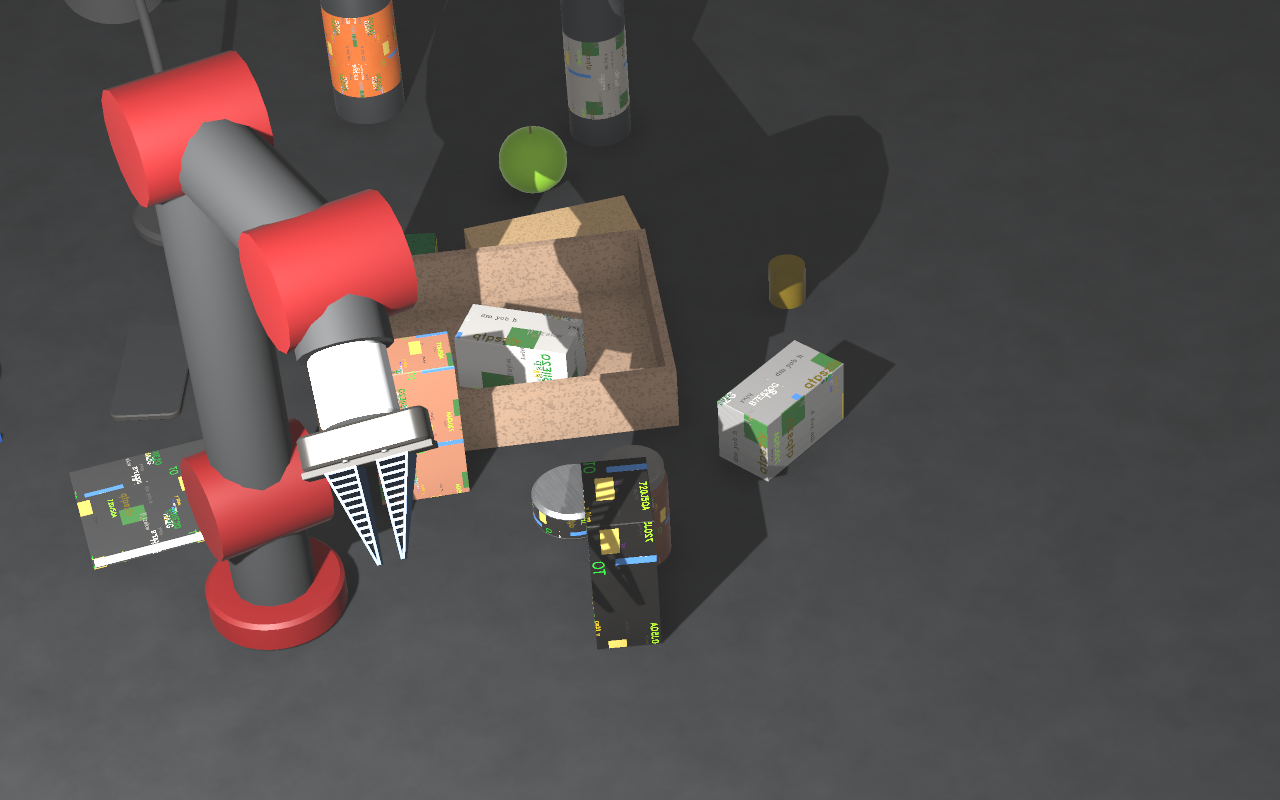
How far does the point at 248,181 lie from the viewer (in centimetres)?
210.7

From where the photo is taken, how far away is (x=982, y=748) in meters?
2.36

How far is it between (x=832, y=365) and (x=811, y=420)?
0.203 ft

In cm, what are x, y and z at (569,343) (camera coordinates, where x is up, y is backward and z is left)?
(6.1, -273.6, 7.6)

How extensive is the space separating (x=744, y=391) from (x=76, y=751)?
76.6 cm

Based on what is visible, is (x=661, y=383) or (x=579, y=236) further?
(x=579, y=236)

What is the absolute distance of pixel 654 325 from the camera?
2778 millimetres

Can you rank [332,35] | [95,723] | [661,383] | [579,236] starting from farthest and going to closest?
[332,35], [579,236], [661,383], [95,723]

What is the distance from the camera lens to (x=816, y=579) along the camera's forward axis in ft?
8.33

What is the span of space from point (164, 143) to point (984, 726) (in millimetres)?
922

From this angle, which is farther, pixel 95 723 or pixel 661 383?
pixel 661 383

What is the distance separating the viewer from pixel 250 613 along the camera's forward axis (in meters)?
2.49

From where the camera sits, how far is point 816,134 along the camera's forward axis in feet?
10.32

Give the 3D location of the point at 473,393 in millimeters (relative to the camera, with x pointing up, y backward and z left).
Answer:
(7, -2673, 175)

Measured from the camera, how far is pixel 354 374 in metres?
2.06

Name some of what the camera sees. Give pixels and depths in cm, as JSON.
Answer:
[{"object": "cylinder", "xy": [787, 281], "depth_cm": 285.4}]

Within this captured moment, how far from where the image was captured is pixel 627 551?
94.47 inches

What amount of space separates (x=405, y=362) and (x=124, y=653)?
0.40 metres
